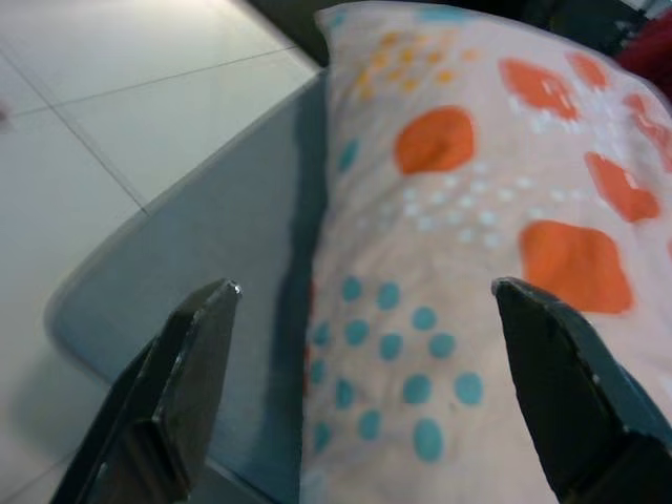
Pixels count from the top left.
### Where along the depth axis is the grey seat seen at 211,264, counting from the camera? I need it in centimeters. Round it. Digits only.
32

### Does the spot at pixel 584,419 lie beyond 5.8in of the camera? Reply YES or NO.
NO

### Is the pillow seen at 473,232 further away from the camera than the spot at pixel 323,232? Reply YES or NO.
NO

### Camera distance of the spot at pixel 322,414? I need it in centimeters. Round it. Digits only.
20

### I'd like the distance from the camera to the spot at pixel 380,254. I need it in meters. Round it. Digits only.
0.24

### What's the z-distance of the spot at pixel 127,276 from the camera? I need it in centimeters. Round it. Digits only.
30

